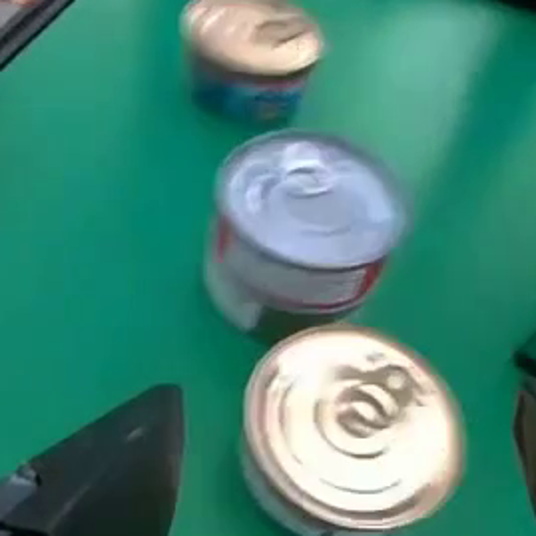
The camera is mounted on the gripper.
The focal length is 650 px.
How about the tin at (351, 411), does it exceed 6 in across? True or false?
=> false
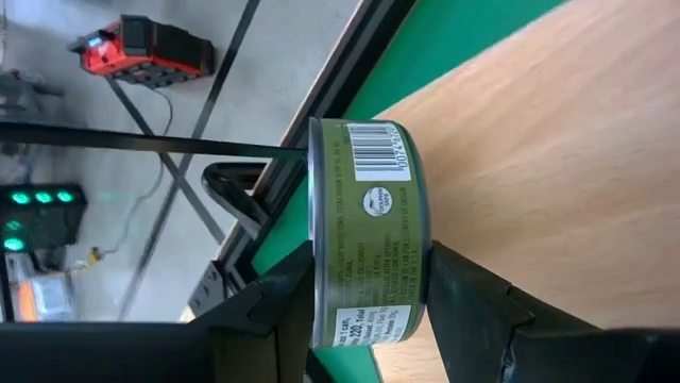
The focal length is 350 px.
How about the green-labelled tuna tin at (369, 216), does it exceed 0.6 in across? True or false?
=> true
